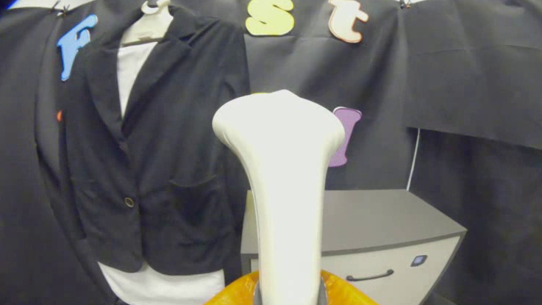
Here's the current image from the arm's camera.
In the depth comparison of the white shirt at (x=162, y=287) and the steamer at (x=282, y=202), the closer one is the steamer.
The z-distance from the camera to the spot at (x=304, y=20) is 82.2 cm.
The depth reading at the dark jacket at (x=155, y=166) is 42.0 cm.
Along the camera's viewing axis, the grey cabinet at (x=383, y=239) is 41.9 cm out.
